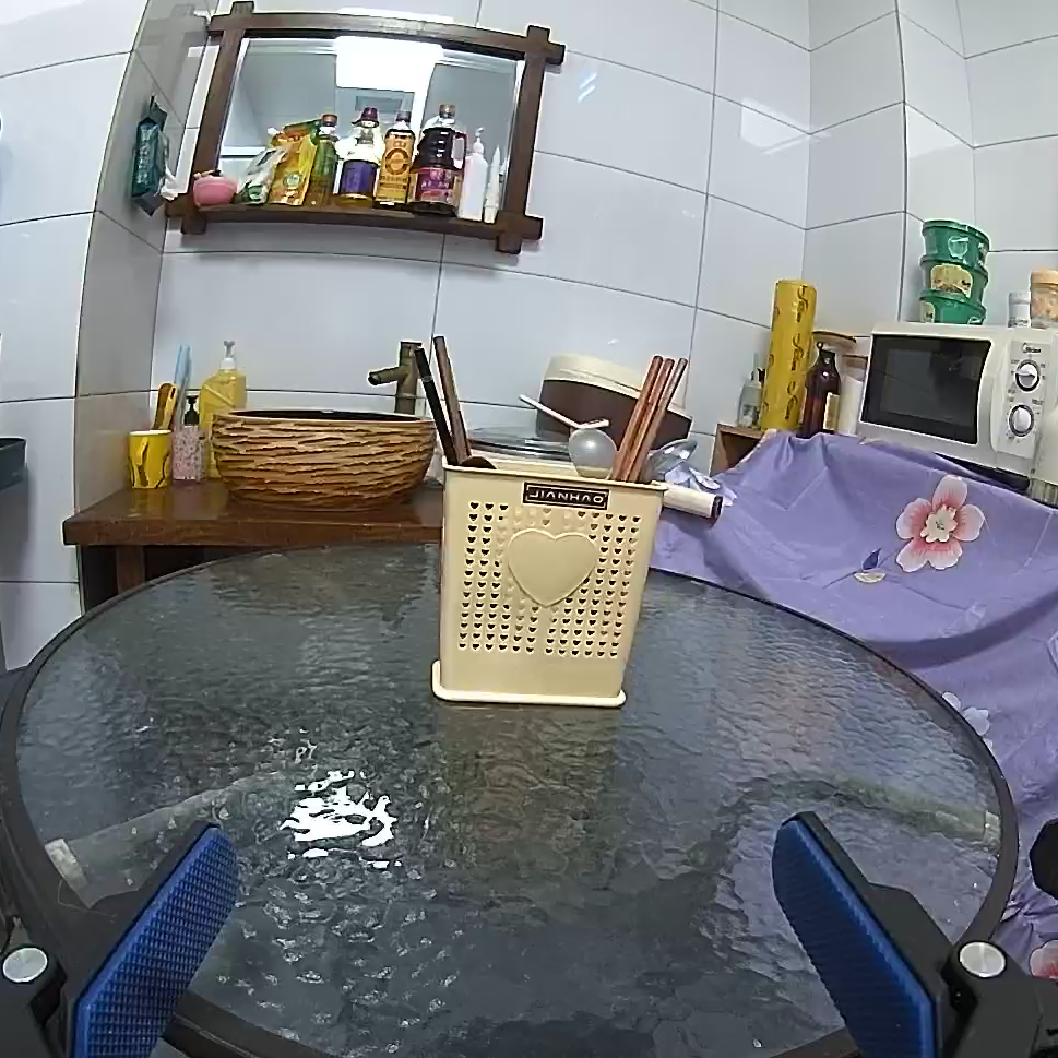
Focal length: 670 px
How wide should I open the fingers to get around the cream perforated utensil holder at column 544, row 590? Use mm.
It's about 132mm across.
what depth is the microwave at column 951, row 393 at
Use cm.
Close to 92cm.
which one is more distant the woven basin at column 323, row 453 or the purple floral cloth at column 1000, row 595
the woven basin
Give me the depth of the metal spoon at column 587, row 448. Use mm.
Its depth is about 471mm.
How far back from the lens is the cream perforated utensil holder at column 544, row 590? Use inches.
Close to 17in.
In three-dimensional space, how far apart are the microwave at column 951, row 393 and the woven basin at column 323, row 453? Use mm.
1044mm
